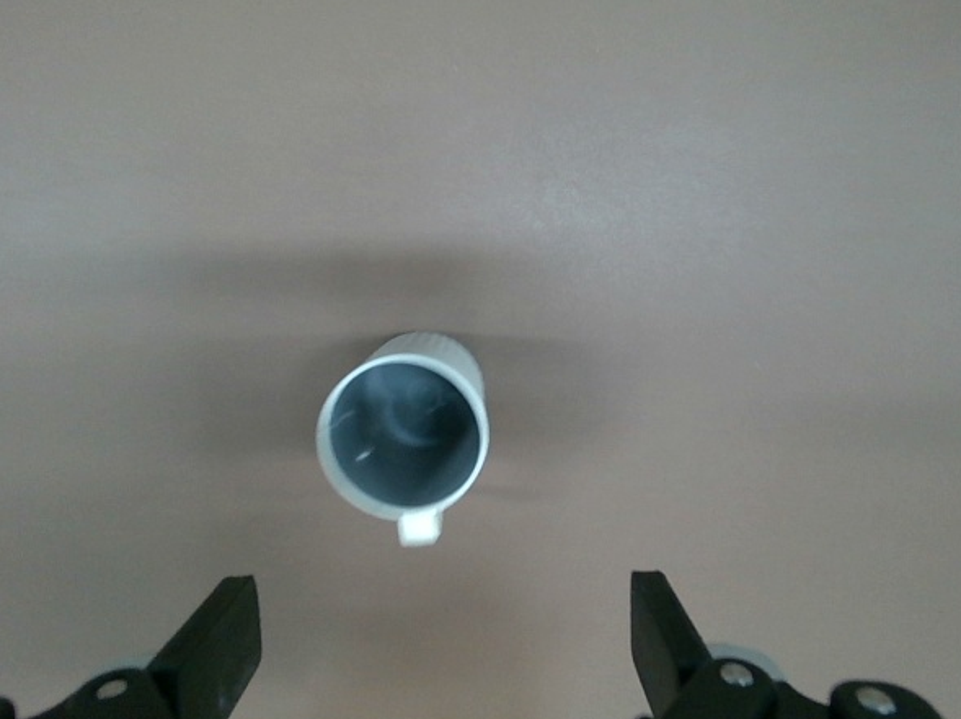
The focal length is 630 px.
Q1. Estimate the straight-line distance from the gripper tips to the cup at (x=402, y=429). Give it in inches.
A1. 9.5 inches

